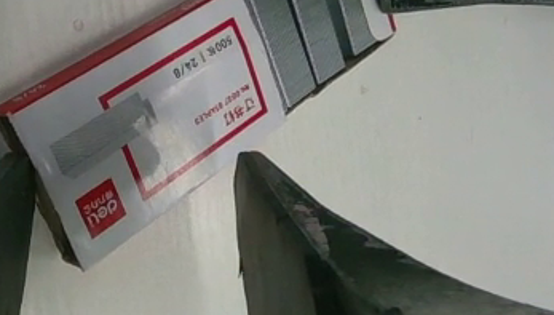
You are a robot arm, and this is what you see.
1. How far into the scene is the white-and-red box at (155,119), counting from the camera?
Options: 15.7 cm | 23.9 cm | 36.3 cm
15.7 cm
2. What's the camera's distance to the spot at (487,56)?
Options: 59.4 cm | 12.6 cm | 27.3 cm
27.3 cm
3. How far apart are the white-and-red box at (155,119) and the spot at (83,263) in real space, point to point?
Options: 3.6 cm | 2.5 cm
3.6 cm
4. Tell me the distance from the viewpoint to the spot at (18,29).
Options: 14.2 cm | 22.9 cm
14.2 cm
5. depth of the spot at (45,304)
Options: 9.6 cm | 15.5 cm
15.5 cm
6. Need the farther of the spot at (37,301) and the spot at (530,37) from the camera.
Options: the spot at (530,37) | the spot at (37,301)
the spot at (530,37)
